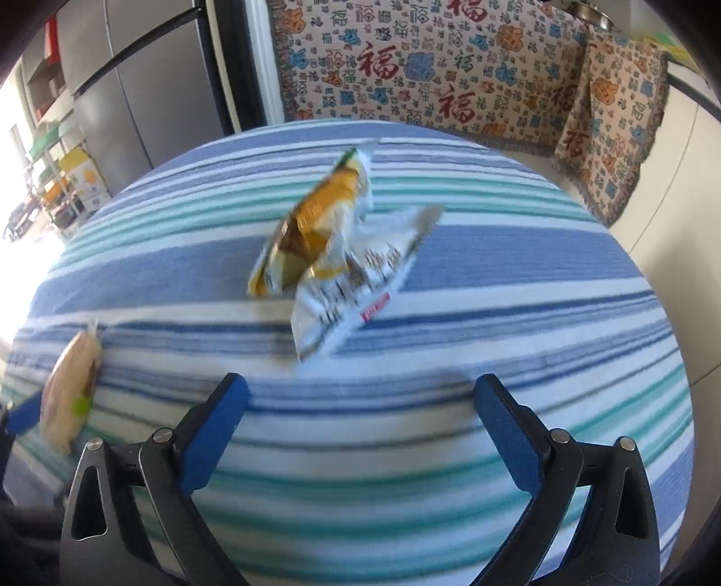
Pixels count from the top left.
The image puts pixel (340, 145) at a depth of 24 centimeters.
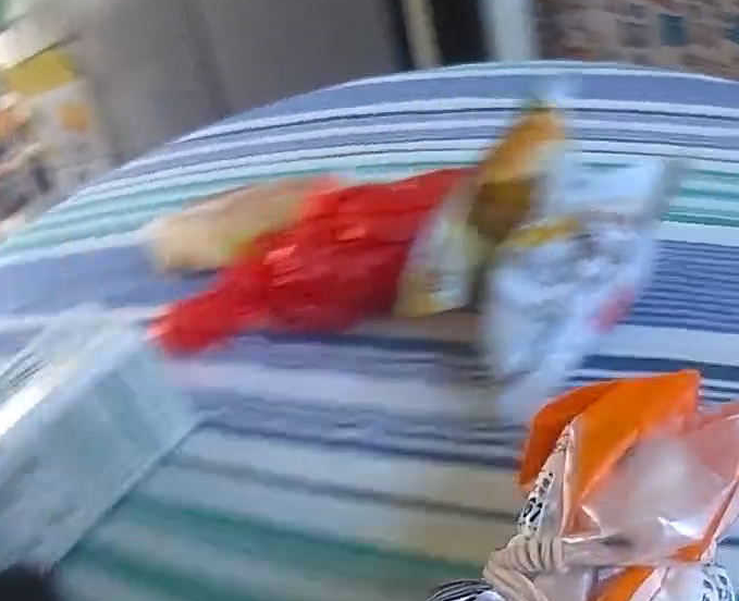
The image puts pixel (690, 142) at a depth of 28 centimeters.
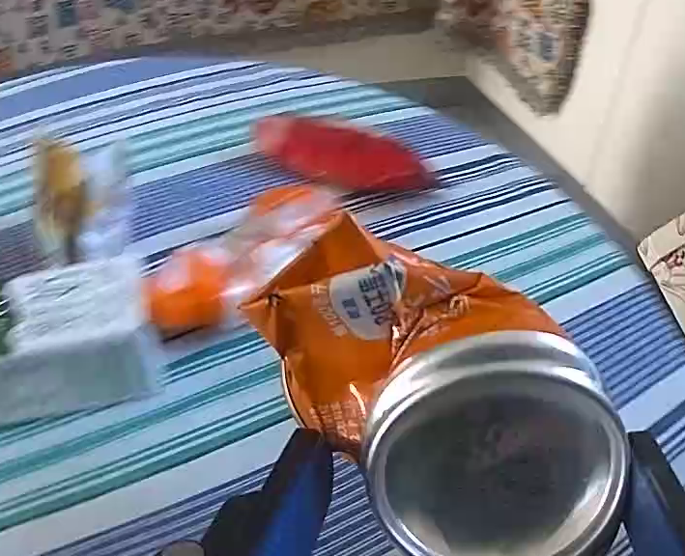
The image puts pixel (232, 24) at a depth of 101 centimeters.
